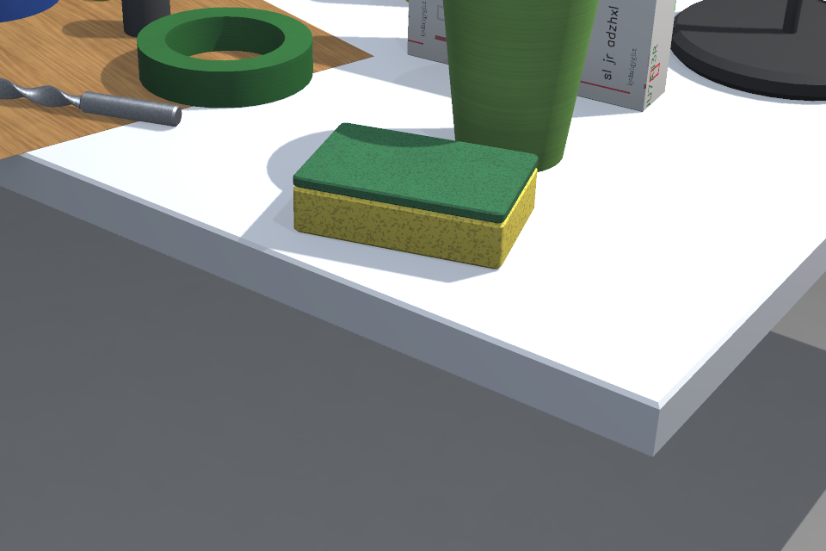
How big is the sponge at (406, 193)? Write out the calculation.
True span ≈ 12.5 cm
Endpoints: (294, 174), (530, 214)
Span in the image = √((530 - 294)² + (214 - 174)²) = 239 px
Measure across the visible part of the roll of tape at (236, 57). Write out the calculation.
True span ≈ 10.8 cm
Endpoints: (138, 57), (312, 57)
Span in the image = 312 - 138 = 174 px
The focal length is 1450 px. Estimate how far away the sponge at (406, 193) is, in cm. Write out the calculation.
Depth = focal length × true span / span in the image = 1450 × 12.5 / 239 = 75.8 cm
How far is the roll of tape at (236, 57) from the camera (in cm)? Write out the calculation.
Depth = focal length × true span / span in the image = 1450 × 10.8 / 174 = 90.0 cm
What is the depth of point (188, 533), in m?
1.691
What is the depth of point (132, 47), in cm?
96.5
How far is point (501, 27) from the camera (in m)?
0.765
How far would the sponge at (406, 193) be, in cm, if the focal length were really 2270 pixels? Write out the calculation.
Depth = focal length × true span / span in the image = 2270 × 12.5 / 239 = 118.7 cm
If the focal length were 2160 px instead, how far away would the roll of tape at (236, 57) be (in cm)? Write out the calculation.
Depth = focal length × true span / span in the image = 2160 × 10.8 / 174 = 134.1 cm
